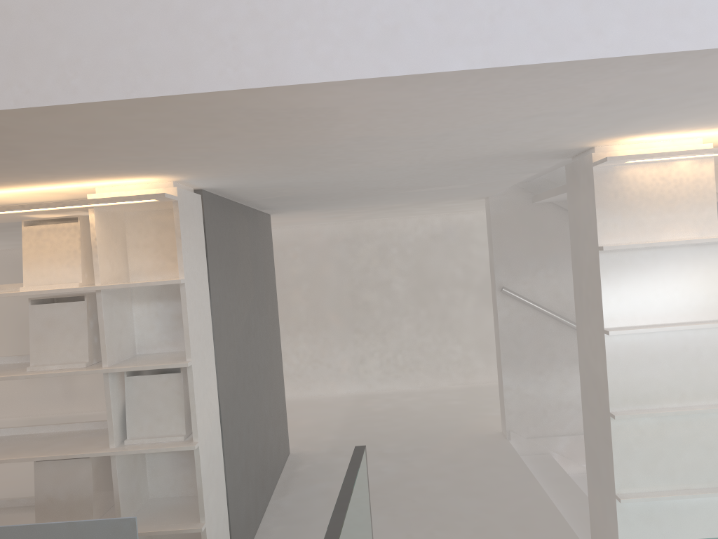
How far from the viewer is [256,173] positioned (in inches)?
97.6

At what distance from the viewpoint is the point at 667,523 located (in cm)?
247

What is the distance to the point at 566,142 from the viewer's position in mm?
2310

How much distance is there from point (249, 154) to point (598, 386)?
1.69m

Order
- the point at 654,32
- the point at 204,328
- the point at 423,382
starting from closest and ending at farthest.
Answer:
the point at 654,32, the point at 204,328, the point at 423,382

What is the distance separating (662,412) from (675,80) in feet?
4.69

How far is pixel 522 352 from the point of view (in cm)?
466

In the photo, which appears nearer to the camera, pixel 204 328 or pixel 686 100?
pixel 686 100

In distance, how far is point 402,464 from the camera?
4.31m

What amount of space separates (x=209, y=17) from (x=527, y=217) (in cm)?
372

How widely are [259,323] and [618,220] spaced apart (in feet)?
7.52

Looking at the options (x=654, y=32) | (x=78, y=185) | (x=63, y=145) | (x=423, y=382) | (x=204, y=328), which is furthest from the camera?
(x=423, y=382)

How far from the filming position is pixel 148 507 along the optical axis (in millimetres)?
2722

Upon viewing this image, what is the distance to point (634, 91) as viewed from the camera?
5.11ft

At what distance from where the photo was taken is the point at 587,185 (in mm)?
2517

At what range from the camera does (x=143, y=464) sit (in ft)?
9.13

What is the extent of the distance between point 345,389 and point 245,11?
5.69 metres

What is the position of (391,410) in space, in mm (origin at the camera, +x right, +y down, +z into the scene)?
(303, 1313, 5779)

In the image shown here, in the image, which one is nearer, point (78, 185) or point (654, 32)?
point (654, 32)

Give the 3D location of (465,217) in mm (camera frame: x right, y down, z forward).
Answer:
(1131, -545, 6576)

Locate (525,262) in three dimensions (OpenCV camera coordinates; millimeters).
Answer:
(1244, -50, 4645)

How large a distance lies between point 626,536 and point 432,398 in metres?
3.69

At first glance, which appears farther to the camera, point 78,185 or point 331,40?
point 78,185
